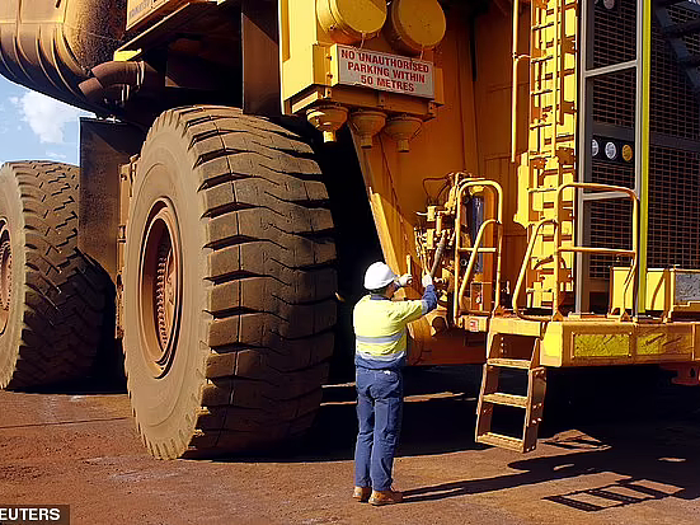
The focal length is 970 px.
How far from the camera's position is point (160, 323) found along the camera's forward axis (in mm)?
6916

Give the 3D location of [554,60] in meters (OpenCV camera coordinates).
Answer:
(1.15, -1.14, 5.43)

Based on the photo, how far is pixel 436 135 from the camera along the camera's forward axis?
6085mm

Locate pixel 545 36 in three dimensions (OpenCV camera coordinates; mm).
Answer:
(1122, -1297, 5532)

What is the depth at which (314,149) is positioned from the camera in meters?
6.59

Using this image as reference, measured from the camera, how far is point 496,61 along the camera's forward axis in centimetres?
621

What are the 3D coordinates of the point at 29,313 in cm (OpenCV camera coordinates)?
(-294, 47, 894)

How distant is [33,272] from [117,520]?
4.80 meters

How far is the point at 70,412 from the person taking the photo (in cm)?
825

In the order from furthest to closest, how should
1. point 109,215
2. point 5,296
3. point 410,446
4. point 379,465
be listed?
point 5,296
point 109,215
point 410,446
point 379,465

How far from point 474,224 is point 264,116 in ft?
5.51

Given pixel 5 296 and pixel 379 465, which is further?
pixel 5 296

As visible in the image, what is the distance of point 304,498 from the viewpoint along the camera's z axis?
5075 mm

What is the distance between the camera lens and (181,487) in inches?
209

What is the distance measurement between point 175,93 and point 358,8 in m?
2.70

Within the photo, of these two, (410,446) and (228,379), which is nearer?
(228,379)

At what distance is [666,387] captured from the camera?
316 inches

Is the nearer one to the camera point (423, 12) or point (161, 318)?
point (423, 12)

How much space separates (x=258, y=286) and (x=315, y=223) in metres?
0.53

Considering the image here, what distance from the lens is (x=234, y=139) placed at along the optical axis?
5.92 meters

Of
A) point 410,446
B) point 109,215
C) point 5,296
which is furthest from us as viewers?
point 5,296

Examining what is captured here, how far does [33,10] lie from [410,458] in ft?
20.3

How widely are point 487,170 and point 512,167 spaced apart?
24cm
